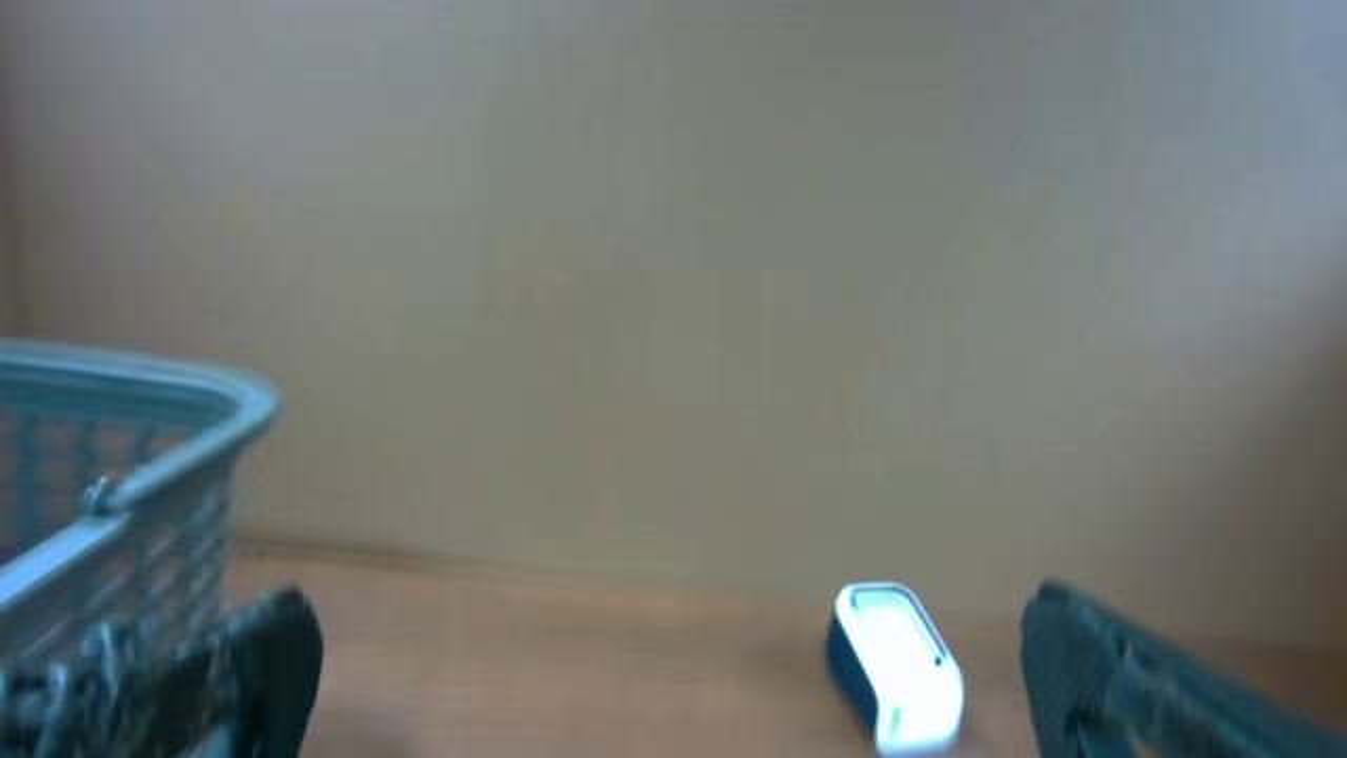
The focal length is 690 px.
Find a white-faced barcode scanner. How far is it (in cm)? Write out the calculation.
Location: (891, 662)
Endpoints: (847, 696), (941, 640)
Size in the image = √((941 − 847)² + (696 − 640)²) = 109 px
Physical size ≈ 9.8 cm
Depth = focal length × physical size / size in the image = 690 × 9.8 / 109 = 62.0 cm
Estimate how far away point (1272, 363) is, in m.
0.722
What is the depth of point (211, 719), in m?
0.073
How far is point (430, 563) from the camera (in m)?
0.734
